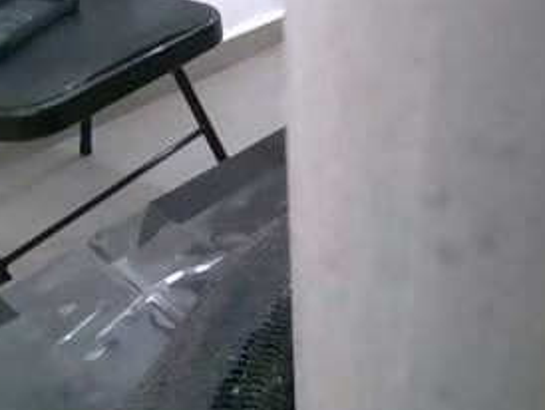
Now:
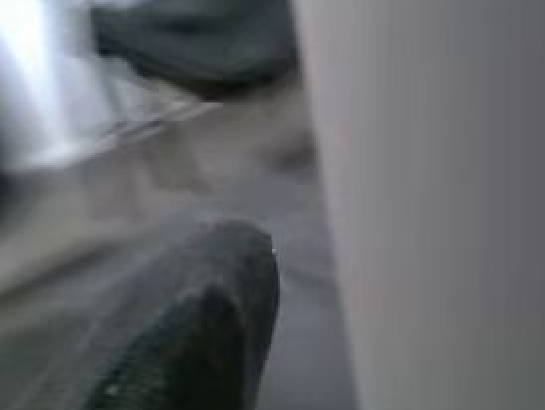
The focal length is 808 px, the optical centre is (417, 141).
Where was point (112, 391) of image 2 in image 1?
on the gripper
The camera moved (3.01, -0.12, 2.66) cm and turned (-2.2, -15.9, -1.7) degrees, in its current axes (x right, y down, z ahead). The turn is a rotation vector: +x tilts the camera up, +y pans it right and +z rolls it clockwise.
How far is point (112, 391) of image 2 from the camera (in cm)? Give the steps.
Same point in image 1: it moves with the camera, so can't triangulate
Estimated depth ≈ 6.5 cm
